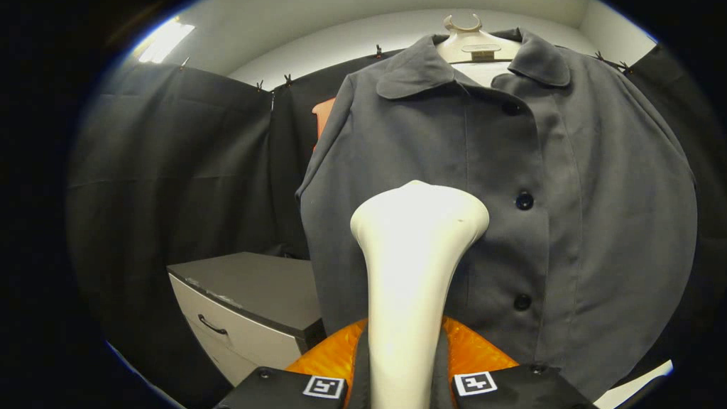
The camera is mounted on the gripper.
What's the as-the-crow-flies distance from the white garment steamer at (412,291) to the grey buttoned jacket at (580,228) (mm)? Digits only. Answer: 156
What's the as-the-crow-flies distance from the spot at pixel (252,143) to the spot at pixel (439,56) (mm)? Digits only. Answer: 1186
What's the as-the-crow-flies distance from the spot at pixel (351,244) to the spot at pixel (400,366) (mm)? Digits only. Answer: 151
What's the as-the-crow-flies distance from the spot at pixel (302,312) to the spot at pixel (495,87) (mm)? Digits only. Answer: 377
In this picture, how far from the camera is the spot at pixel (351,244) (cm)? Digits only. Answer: 22.2
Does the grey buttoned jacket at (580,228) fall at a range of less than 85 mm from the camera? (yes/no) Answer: no
